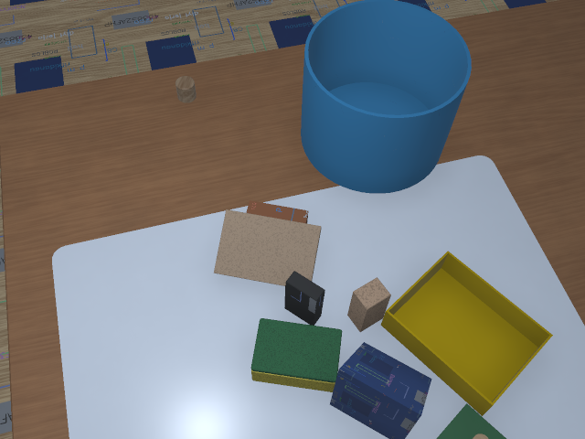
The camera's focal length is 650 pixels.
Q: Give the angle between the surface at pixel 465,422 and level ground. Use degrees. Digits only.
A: 0
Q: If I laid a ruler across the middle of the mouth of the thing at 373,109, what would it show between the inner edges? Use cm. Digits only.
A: 19
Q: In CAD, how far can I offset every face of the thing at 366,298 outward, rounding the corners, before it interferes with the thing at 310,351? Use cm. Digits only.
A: 3
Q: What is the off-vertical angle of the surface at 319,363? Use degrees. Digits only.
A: 90
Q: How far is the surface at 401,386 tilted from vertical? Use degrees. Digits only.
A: 36
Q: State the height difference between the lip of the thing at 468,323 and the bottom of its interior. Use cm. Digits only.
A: 4
